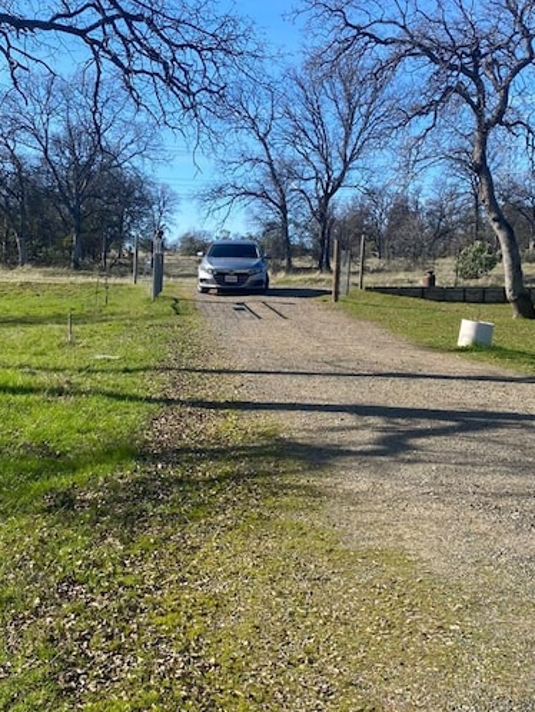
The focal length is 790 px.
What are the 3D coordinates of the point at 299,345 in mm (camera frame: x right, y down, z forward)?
(557, -192, 13945)

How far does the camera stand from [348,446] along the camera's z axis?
22.8 feet

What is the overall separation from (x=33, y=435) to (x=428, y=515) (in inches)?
135

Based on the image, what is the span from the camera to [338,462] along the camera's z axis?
6.45 m

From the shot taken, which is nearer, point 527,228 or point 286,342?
point 286,342

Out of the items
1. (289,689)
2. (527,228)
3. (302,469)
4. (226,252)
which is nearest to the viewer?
(289,689)

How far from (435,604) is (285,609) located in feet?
2.41

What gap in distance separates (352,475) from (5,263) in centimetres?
5220

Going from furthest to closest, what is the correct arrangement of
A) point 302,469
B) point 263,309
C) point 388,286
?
point 388,286
point 263,309
point 302,469

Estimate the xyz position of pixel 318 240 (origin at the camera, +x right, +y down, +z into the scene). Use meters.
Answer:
(3.66, -8.38, 57.71)

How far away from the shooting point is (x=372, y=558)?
14.7ft

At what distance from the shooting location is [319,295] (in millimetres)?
28857

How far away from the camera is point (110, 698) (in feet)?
10.1

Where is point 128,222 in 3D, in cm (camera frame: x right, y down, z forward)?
(-1124, -1077, 6328)

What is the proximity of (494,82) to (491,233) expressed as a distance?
5342cm

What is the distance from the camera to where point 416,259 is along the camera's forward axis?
6463 cm

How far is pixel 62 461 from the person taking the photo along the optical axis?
613cm

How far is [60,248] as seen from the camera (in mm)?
60334

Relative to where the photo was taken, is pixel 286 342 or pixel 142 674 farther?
pixel 286 342

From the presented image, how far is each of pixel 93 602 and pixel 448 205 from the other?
65.5 m

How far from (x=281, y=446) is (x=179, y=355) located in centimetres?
553

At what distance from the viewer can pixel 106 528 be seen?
4.89 meters
